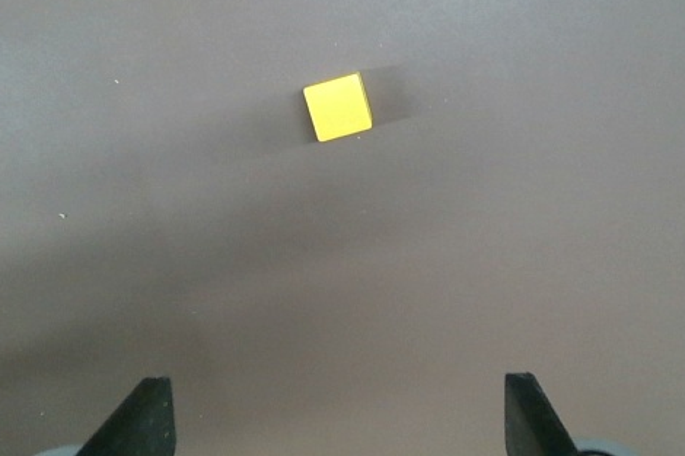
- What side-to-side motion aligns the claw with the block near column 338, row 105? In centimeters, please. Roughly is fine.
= 2 to the left
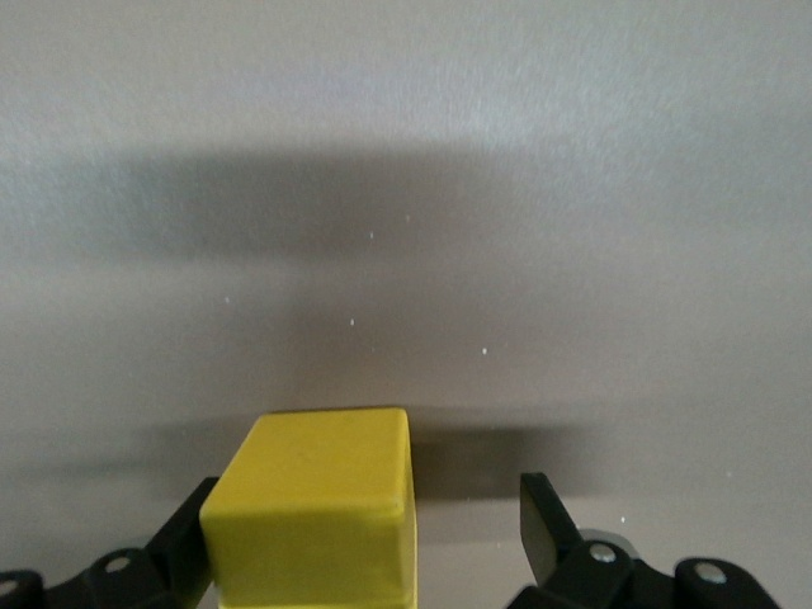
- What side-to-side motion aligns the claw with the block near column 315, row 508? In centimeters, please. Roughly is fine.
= 1 to the left
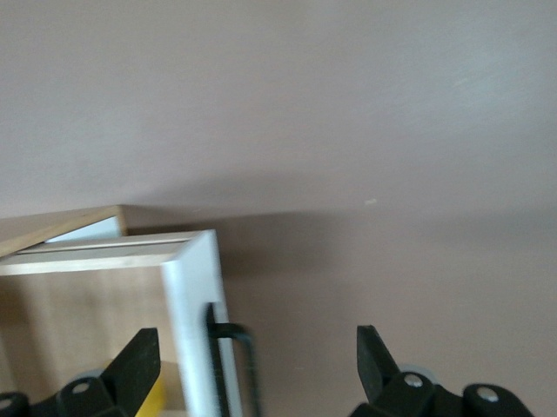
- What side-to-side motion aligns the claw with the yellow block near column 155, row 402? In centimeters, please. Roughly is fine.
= 11 to the left
